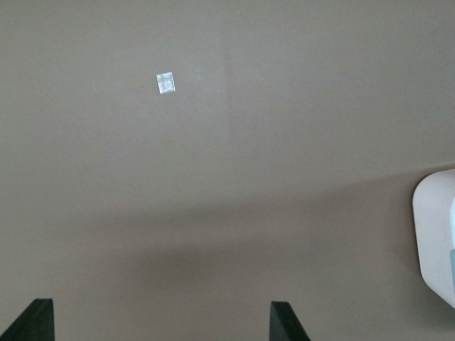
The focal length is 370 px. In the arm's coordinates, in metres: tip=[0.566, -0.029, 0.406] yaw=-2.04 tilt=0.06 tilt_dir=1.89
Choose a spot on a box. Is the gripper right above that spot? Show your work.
Box: pixel (454, 243)
Spot straight below the gripper: (191, 177)
Error right in the image ≈ 0.313 m
Error up in the image ≈ -0.063 m
Image right, in the arm's axes = (cos(yaw), sin(yaw)) = (cos(-2.04), sin(-2.04)) = (-0.452, -0.892)
Image up, in the arm's axes = (-sin(yaw), cos(yaw)) = (0.892, -0.452)
Move = error right · image right + error up · image up = 0.313 · (-0.452, -0.892) + (-0.063) · (0.892, -0.452) = (-0.198, -0.251) m
Goal = tip + move = (0.566, -0.029) + (-0.198, -0.251) = (0.368, -0.280) m
Distance to move = √((-0.198)² + (-0.251)²) = 0.320 m
Lined up (within 0.02 m)? 0.320 ≥ 0.02, so no
